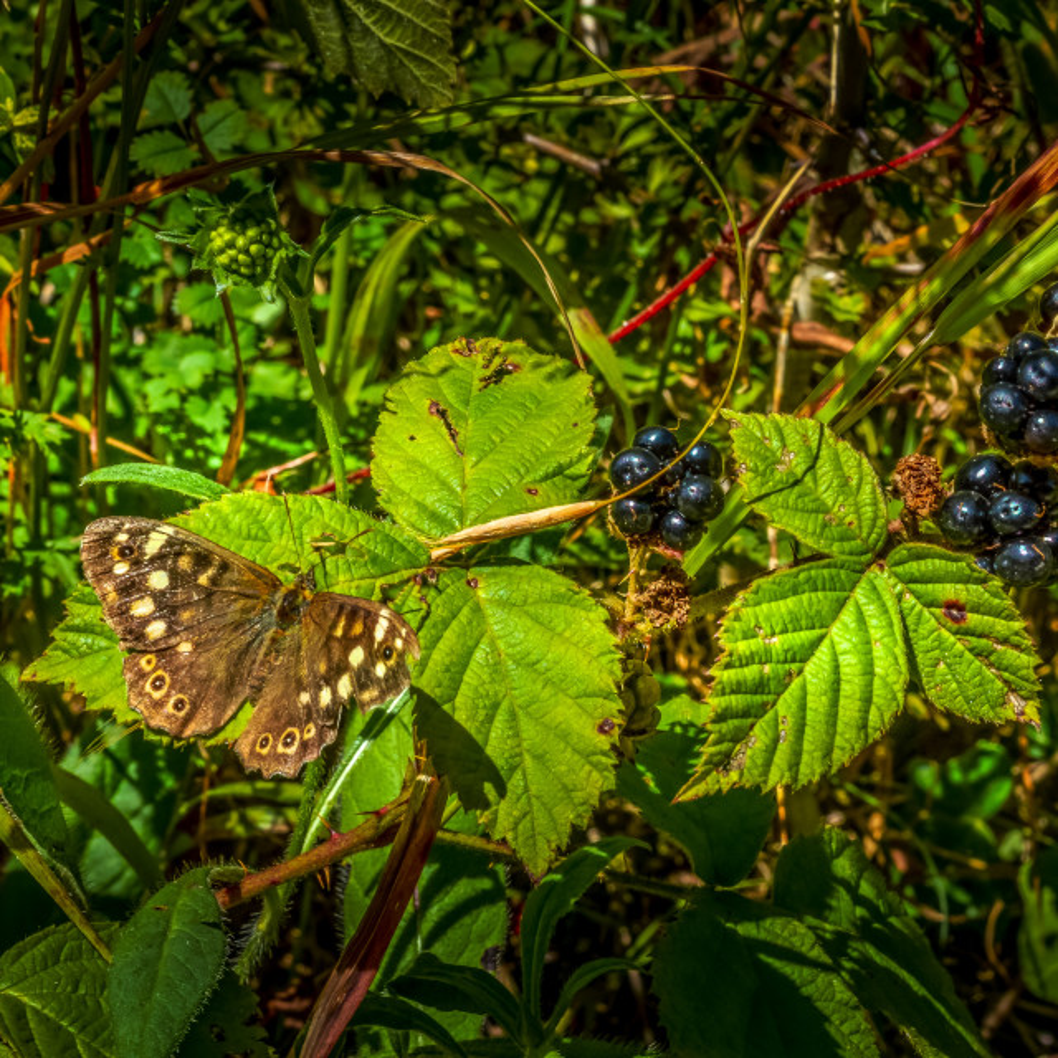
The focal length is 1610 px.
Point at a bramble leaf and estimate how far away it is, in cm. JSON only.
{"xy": [262, 543], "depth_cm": 20.9}
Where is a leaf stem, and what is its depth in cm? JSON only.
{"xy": [319, 389], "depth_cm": 21.3}
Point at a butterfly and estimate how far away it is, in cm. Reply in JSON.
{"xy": [240, 640], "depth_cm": 21.5}
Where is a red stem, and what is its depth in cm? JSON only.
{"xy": [814, 192], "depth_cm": 29.6}
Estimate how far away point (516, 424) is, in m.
0.220
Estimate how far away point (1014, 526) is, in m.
0.203
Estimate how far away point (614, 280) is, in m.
0.341
